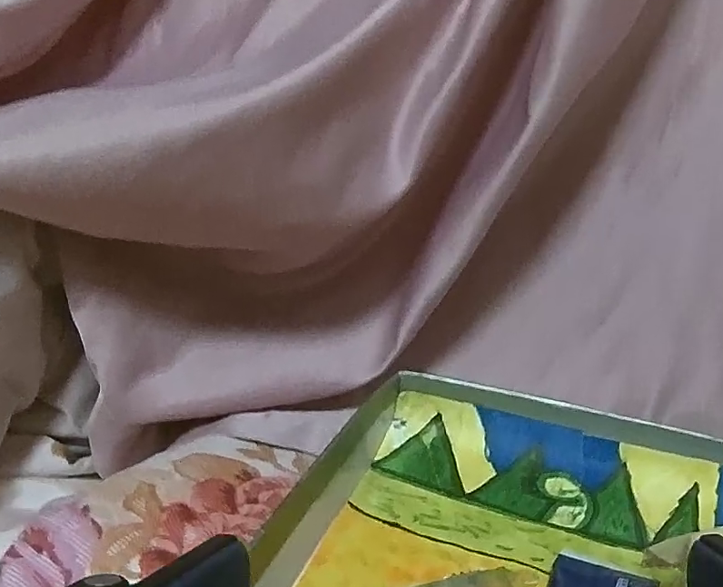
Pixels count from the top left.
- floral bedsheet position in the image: column 114, row 531
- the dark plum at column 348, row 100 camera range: Not found.
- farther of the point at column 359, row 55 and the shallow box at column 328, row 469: The point at column 359, row 55.
